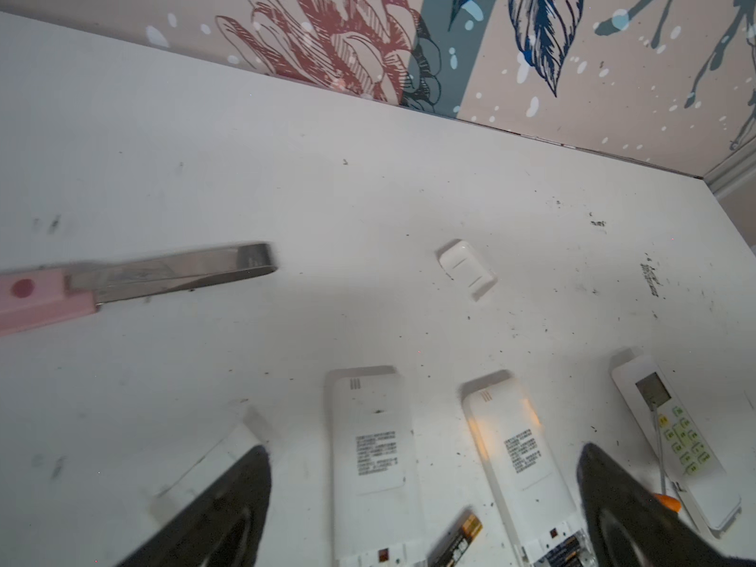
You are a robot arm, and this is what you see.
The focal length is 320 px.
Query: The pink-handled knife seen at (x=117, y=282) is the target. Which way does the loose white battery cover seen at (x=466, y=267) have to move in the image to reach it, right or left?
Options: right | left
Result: left
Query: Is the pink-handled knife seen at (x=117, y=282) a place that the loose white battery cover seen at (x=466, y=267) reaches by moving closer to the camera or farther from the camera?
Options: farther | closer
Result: closer
